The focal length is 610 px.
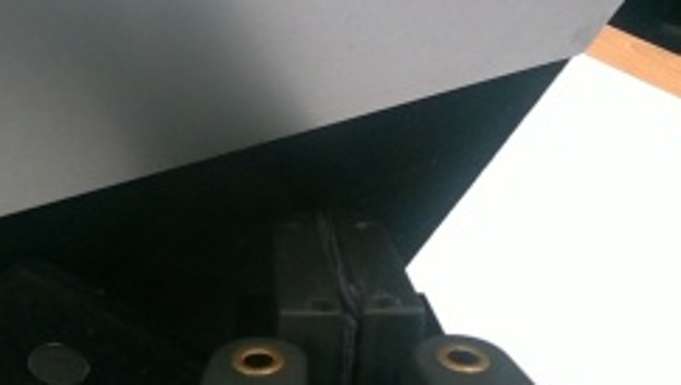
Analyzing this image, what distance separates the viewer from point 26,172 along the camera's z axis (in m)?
0.080

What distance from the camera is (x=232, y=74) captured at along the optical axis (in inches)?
3.47

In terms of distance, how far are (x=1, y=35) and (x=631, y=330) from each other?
22.5cm

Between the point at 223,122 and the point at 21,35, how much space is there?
35 millimetres

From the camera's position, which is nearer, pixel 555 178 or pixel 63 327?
pixel 63 327

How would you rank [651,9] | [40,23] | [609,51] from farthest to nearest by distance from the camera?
[651,9]
[609,51]
[40,23]

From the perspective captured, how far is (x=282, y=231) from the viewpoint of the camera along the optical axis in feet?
0.319

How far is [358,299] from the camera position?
80 mm

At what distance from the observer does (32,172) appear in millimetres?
80

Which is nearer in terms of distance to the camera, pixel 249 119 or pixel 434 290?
pixel 249 119

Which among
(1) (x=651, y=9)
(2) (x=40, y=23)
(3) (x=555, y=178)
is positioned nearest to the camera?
(2) (x=40, y=23)

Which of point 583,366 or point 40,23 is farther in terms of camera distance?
point 583,366

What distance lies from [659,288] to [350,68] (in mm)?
195

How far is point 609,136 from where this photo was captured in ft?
1.033

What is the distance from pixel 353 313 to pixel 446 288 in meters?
0.155

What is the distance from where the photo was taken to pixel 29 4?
64mm

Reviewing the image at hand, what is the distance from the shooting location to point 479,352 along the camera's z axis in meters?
0.071

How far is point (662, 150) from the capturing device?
0.312 meters

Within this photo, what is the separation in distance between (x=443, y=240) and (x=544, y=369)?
0.200 feet

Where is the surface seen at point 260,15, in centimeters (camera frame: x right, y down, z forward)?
(-1.1, -2.4, 8.3)

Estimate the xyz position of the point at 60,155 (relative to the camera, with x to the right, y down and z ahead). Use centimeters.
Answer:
(-3.9, -0.5, 8.1)

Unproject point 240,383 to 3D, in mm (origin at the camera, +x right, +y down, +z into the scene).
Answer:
(-11, 20, 63)
